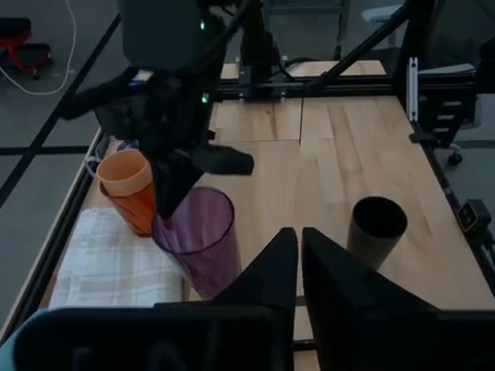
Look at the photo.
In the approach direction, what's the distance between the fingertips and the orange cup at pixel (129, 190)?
Approx. 36.1 cm.
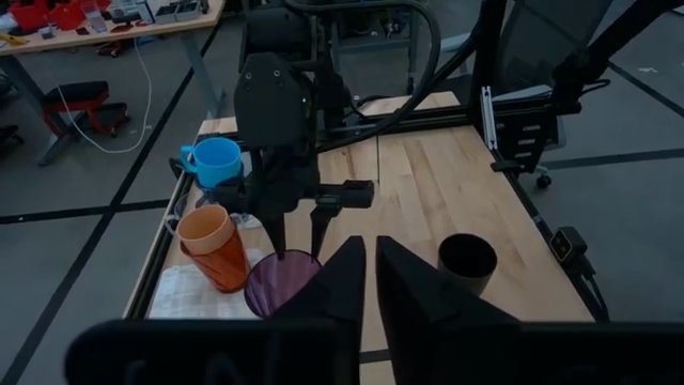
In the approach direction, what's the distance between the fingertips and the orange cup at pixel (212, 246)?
Approx. 35.0 cm.
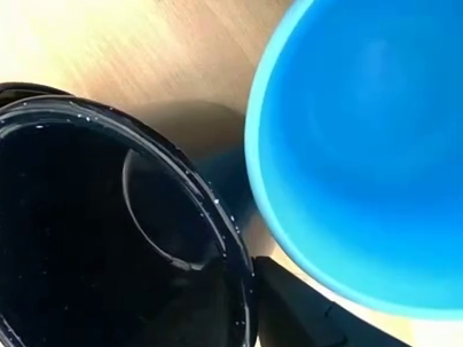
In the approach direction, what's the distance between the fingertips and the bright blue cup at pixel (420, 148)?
Approx. 4.9 cm.
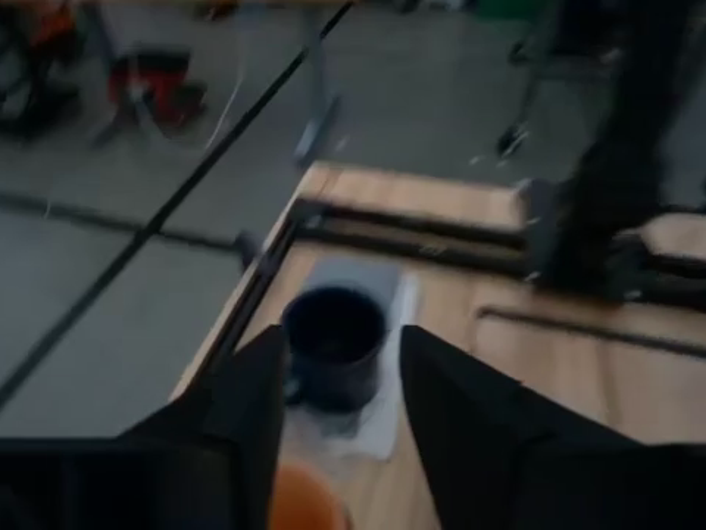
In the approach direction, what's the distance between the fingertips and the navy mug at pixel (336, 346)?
Approx. 35.2 cm.
